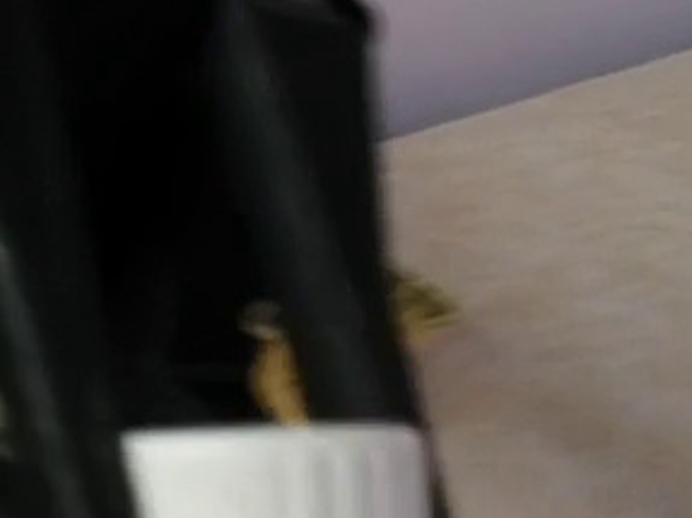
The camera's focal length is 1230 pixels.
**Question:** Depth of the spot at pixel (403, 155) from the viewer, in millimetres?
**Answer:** About 813 mm

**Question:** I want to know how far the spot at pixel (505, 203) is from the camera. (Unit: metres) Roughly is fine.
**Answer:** About 0.74 m

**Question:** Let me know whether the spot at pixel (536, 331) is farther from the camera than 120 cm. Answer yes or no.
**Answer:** No

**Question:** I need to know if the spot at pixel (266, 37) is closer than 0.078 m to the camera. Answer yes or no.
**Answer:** No

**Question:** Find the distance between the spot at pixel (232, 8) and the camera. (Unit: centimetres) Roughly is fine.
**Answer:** About 15 cm

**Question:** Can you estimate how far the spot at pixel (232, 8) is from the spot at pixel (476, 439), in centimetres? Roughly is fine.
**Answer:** About 43 cm

